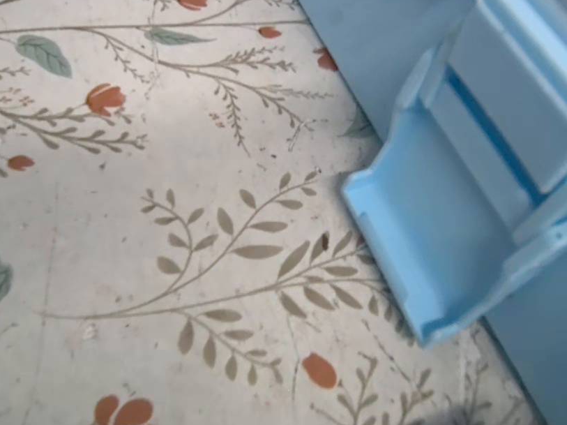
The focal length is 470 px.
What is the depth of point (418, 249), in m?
0.125
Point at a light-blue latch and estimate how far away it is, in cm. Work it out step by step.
Location: (477, 184)
Endpoints: (403, 86), (550, 260)
Apparent span = √((550 − 403)² + (260 − 86)²) = 228 px
True span ≈ 4.8 cm
Depth = focal length × true span / apparent span = 470 × 4.8 / 228 = 9.9 cm
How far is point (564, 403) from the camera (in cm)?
11.0
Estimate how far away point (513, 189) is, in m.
0.093
